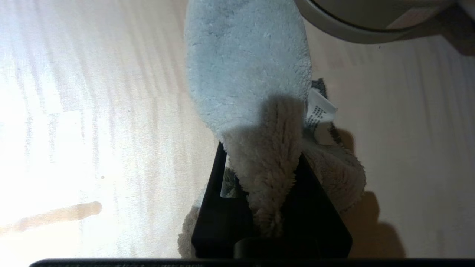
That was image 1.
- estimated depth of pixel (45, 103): 17 centimeters.
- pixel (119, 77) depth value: 18 centimeters.
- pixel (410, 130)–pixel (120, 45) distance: 23 centimeters.
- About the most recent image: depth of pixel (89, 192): 17 centimeters.
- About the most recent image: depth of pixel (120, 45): 18 centimeters.
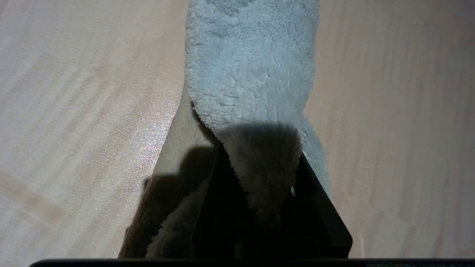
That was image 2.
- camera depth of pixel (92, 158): 11 centimeters.
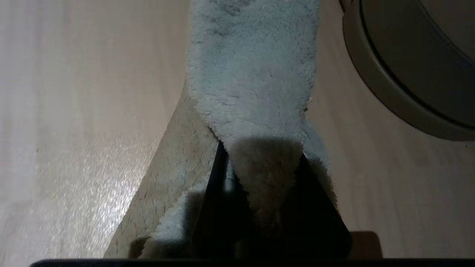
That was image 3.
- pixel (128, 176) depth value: 10 centimeters.
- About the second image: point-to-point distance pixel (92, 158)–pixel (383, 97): 16 centimeters.
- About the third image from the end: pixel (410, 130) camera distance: 18 centimeters.
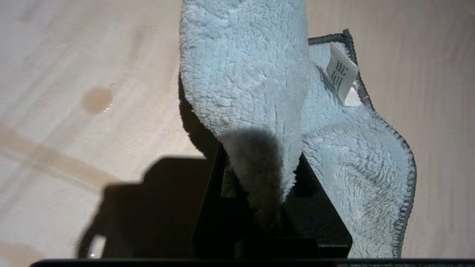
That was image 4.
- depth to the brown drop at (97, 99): 12 centimeters.
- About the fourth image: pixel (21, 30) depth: 12 centimeters.
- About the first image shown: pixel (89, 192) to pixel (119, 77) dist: 9 centimeters.
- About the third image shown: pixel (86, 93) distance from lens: 11 centimeters.
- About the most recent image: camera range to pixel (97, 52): 13 centimeters.
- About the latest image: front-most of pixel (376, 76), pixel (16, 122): Pixel (16, 122).
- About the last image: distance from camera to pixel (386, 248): 13 centimeters.
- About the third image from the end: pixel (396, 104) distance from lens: 14 centimeters.
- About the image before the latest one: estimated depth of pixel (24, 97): 10 centimeters.
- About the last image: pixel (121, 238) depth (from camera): 11 centimeters.
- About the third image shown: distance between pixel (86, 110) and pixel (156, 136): 3 centimeters.
